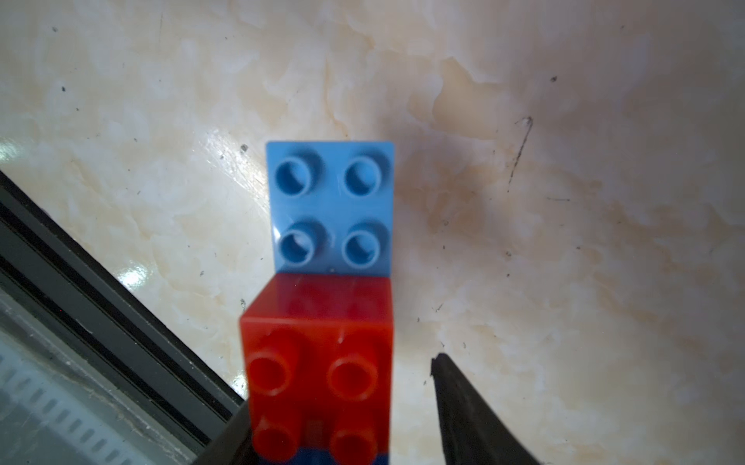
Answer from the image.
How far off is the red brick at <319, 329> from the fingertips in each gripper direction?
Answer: 0.01 meters left; 0.05 meters up; 0.02 meters back
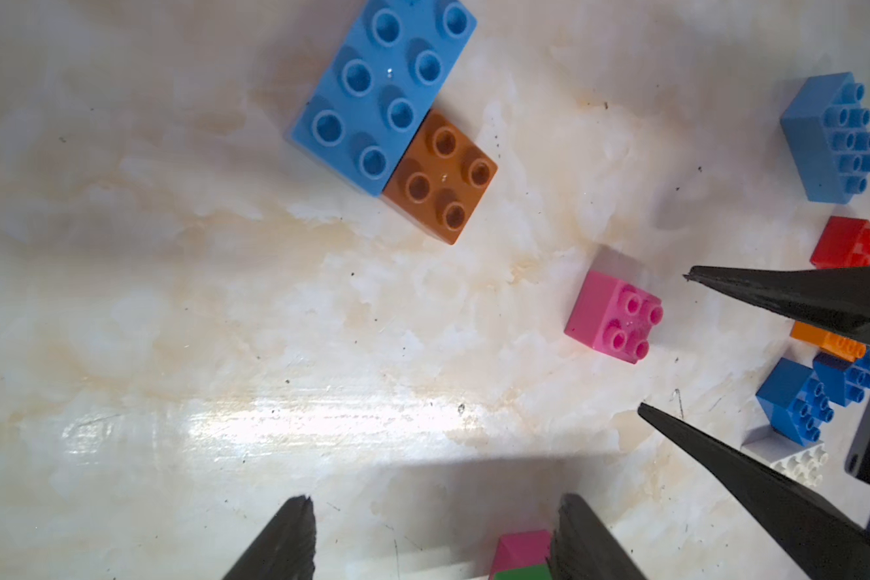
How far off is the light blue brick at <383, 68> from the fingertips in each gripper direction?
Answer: 0.01 meters left; 0.08 meters up; 0.08 meters forward
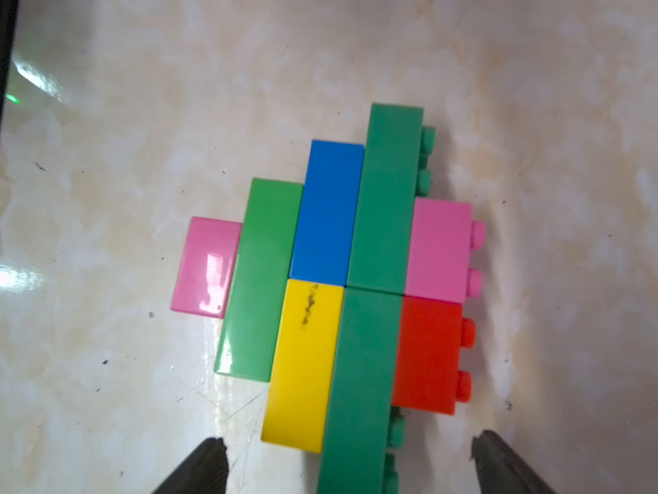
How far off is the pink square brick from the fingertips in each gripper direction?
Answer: 0.05 meters left; 0.04 meters up; 0.04 meters forward
